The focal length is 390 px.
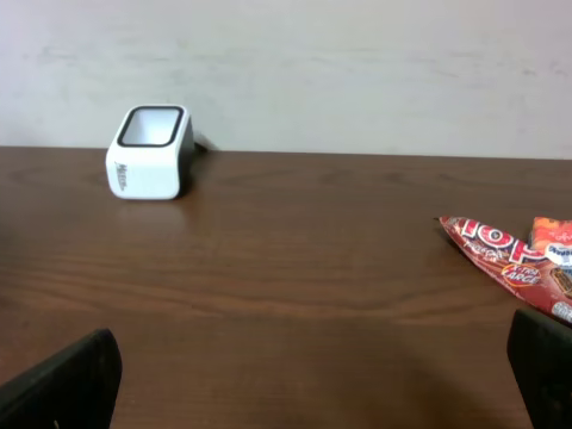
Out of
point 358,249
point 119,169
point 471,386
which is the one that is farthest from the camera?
point 119,169

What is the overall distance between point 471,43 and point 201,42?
0.362m

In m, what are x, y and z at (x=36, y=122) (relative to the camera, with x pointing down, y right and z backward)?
(-0.143, -0.386, -0.611)

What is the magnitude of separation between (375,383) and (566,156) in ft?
1.734

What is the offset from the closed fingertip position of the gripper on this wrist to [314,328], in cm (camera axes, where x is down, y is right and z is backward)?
(5.7, 1.9, -21.7)

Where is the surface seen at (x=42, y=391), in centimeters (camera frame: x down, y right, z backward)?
(3.2, -4.4, -7.1)

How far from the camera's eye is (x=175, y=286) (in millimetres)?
357

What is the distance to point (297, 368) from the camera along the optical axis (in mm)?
281

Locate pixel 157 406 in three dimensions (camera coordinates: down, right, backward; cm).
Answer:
(12.7, -8.4, -25.8)

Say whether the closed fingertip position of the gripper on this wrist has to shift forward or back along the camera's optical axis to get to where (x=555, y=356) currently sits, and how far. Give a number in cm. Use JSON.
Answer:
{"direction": "back", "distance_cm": 2.0}

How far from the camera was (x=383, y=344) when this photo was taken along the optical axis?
0.970 feet

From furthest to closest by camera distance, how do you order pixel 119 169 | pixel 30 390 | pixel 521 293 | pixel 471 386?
1. pixel 119 169
2. pixel 521 293
3. pixel 471 386
4. pixel 30 390

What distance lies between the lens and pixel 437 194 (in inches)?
19.58

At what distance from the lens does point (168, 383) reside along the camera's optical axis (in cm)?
27.4

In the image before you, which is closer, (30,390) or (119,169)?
(30,390)

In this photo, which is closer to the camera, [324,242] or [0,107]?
[324,242]

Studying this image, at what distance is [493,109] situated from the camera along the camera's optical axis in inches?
21.61

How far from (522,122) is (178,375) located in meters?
0.568

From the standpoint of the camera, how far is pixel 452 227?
1.255ft

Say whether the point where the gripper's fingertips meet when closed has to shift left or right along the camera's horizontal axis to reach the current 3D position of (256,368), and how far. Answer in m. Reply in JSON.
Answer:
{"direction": "left", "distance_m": 0.025}

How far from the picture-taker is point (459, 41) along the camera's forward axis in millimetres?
502

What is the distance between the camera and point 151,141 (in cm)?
49.8

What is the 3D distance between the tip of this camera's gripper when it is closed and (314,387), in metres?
0.193

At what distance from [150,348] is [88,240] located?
0.180 m

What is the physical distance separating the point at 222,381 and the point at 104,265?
0.187 metres

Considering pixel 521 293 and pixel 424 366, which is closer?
pixel 424 366

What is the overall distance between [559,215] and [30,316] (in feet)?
1.841
